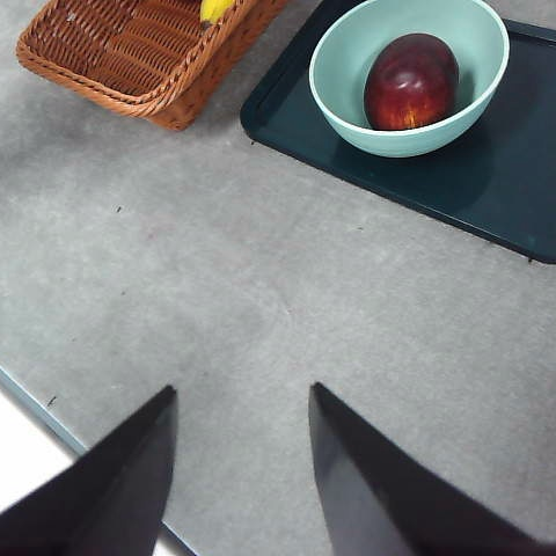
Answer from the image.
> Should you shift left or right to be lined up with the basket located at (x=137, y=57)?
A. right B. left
B
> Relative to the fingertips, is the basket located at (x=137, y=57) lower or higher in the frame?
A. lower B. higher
B
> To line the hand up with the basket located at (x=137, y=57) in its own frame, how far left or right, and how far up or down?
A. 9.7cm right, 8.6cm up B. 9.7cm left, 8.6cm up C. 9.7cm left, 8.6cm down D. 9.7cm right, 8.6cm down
B
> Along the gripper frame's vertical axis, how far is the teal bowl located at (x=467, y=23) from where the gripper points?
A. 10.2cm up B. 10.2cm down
A
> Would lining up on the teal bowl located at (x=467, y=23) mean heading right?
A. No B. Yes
B
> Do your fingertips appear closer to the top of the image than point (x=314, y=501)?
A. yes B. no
A
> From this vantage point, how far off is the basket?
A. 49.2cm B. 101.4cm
A
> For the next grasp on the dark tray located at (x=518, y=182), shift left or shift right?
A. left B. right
B
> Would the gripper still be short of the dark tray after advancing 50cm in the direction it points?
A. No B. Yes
A
